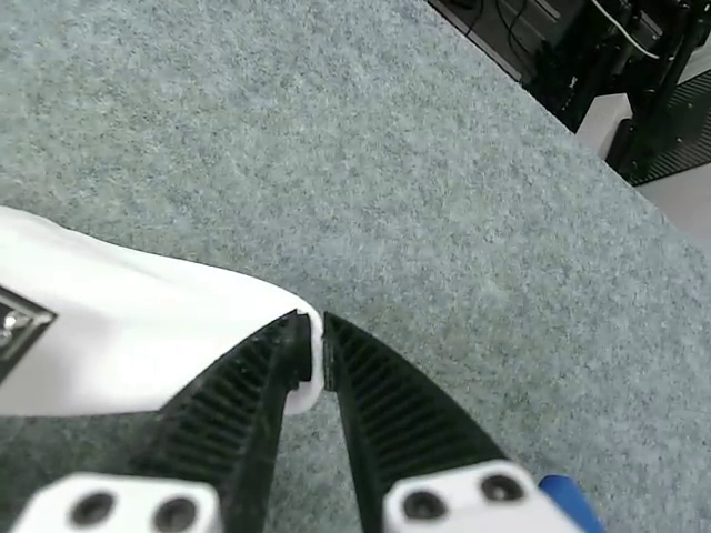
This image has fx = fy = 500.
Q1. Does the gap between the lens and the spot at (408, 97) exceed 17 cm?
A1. yes

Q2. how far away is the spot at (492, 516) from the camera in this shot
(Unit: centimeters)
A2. 7.3 cm

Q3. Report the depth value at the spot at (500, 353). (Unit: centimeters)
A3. 25.1 cm

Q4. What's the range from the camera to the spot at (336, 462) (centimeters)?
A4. 21.7 cm

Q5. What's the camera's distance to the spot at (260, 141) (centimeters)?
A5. 23.3 cm

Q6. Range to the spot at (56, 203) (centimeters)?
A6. 20.4 cm

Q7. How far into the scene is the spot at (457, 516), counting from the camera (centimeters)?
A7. 7.3 cm

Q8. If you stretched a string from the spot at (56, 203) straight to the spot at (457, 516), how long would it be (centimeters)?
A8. 19.6 cm

